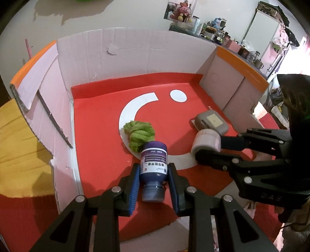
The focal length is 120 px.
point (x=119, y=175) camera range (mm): 119
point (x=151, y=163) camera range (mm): 105
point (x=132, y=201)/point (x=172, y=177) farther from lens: point (x=172, y=177)
